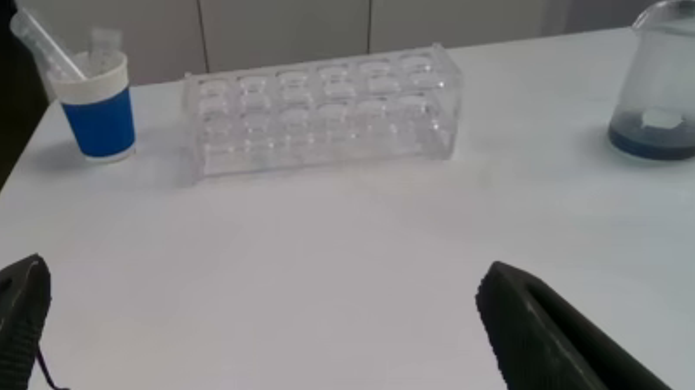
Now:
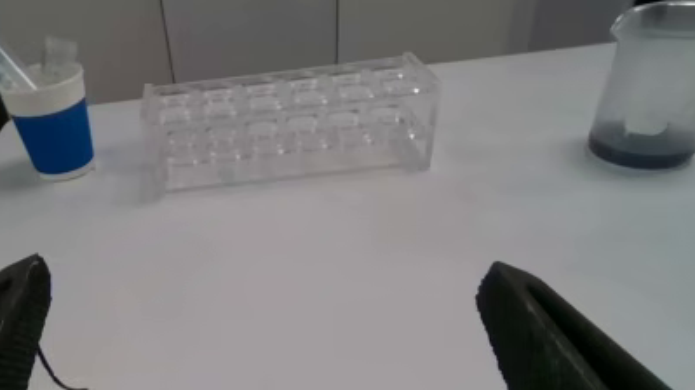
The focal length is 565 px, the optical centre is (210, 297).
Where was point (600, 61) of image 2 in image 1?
[626, 51]
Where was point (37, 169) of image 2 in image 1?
[83, 152]
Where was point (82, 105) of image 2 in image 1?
[126, 92]
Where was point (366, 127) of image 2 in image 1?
[393, 118]
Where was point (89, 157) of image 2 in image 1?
[131, 141]
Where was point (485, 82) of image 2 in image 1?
[513, 67]
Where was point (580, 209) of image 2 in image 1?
[593, 200]
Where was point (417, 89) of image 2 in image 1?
[442, 83]
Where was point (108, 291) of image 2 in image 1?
[152, 271]
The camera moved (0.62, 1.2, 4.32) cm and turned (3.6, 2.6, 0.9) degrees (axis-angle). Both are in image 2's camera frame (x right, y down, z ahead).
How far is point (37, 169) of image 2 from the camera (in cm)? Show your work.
Match in image 1: (83, 152)
Lens distortion: small
Corrected for the turn = (83, 152) rotated by (-3.6, -2.6, -0.9) degrees = (56, 190)
Shift in y = 190 - 169 = 21 px
Pixels from centre = 190 - 297 = -107 px
Depth = (focal length * move down - pixels from centre * move ahead) / shift = (565 * 1.2 - (-107) * 4.32) / 21 = (678 - (-462.24)) / 21 = 1140.24 / 21 = 54.3 cm
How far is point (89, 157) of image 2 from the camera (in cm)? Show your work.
Match in image 1: (131, 141)
Lens distortion: small
Corrected for the turn = (131, 141) rotated by (-3.6, -2.6, -0.9) degrees = (104, 179)
Shift in y = 179 - 157 = 22 px
Pixels from centre = 179 - 297 = -118 px
Depth = (focal length * move down - pixels from centre * move ahead) / shift = (565 * 1.2 - (-118) * 4.32) / 22 = (678 - (-509.76)) / 22 = 1187.76 / 22 = 54.0 cm
